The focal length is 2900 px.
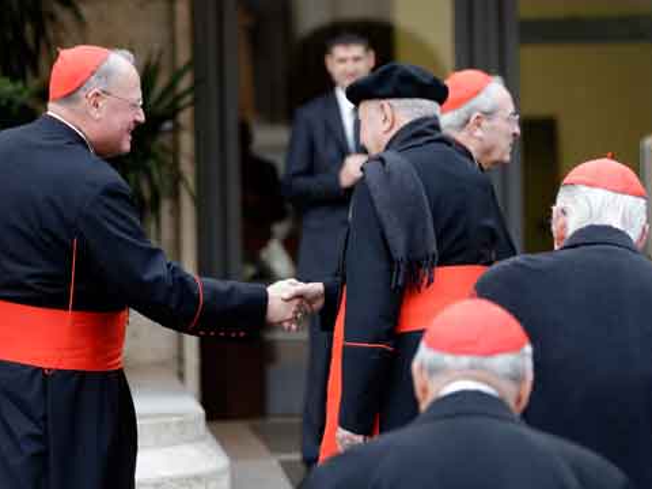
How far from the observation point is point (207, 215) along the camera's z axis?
15524mm

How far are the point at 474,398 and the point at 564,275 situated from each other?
70.2 inches

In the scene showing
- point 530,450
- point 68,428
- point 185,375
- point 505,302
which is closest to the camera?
point 530,450

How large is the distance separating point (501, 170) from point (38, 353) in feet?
24.5

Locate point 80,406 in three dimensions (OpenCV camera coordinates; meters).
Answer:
(-0.69, 0.45, 8.12)

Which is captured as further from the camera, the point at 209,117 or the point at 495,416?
the point at 209,117

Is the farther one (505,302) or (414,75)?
(414,75)

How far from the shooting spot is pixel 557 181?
15.6 meters

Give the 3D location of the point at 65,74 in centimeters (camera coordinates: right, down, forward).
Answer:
(-74, -48, 825)

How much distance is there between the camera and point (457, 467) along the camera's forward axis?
4.77 meters

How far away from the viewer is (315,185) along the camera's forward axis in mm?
13069

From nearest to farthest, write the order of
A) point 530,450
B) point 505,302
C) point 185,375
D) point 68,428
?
point 530,450, point 505,302, point 68,428, point 185,375

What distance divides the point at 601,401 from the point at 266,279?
940cm

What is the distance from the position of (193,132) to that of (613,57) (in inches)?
89.9

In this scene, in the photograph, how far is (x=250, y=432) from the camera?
15.2 metres

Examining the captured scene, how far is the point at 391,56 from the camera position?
51.2ft

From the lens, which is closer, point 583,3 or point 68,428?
point 68,428

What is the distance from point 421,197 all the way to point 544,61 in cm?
725

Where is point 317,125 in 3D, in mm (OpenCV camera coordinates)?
(-41, -546, 13334)

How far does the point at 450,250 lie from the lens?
857cm

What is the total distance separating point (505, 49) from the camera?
15.3m

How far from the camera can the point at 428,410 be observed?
491 cm

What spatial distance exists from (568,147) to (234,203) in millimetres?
1820
